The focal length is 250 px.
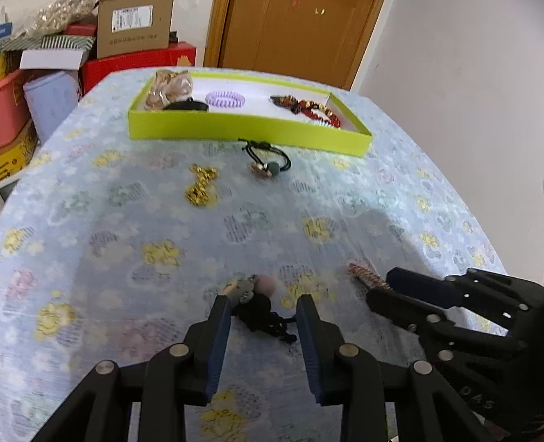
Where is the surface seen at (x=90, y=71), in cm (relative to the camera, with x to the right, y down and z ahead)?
(-55.8, -48.3, 53.1)

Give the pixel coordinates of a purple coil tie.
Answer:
(224, 99)

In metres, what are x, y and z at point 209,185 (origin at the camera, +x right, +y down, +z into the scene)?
(-0.051, -0.030, 0.203)

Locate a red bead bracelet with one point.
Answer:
(320,114)

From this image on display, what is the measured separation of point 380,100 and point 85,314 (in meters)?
1.643

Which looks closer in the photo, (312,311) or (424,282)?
(312,311)

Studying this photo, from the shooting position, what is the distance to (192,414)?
92 mm

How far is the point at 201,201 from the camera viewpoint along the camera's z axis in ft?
0.617

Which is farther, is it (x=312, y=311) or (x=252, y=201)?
(x=252, y=201)

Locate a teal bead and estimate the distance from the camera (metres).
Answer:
(273, 170), 0.224 metres

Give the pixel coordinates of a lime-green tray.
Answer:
[250,129]

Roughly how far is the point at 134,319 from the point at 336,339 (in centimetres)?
10.7

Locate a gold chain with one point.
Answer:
[200, 187]

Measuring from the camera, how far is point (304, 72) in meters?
1.152

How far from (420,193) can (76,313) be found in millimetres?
370

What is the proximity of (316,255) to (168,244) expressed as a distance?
10.4 cm

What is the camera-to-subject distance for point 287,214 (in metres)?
0.200

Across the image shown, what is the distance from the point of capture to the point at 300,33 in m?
0.946

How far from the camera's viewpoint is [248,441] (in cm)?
8.7

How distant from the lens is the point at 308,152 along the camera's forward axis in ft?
0.909

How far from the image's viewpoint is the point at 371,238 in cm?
20.7

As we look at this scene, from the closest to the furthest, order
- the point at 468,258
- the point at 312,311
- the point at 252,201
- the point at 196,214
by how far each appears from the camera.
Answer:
the point at 312,311 → the point at 196,214 → the point at 252,201 → the point at 468,258

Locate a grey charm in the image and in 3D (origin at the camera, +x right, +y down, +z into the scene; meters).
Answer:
(245,289), at (-0.014, 0.036, 0.131)
